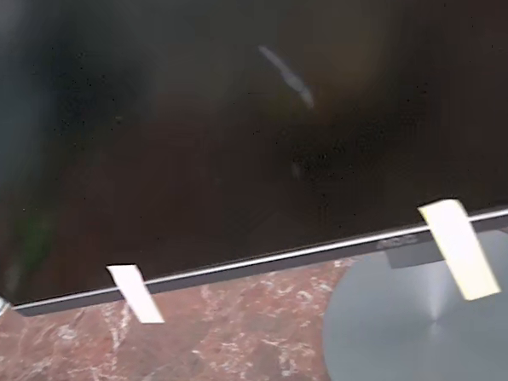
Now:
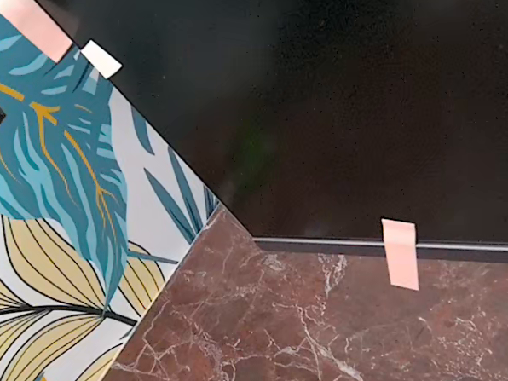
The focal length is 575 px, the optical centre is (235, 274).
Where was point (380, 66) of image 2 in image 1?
[47, 144]
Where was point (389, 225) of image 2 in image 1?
[115, 270]
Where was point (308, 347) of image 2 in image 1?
out of view
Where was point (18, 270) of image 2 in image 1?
out of view
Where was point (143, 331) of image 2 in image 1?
out of view
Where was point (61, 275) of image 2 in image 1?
out of view
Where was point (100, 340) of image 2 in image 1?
out of view
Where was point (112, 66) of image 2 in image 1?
out of view
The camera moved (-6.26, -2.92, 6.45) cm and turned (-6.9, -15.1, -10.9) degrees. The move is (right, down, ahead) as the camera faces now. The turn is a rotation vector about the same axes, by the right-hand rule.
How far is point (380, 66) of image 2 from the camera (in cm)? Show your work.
Match in image 1: (47, 144)
Lens distortion: small, but non-square pixels can throw off triangulation
Depth ~ 24.2 cm
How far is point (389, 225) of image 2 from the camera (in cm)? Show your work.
Match in image 1: (115, 270)
Lens distortion: small
Without the rotation = (115, 270) rotated by (6.9, 15.1, 10.9) degrees = (277, 193)
Shift in x = 277 - 389 = -112 px
Pixels from centre = 277 - 235 = 42 px
Depth = (focal length * move right - pixels from centre * move ahead) / shift = (575 * (-6.26) - 42 * 6.45) / (-112) = (-3599.5 - 270.9) / (-112) = -3870.4 / (-112) = 34.6 cm
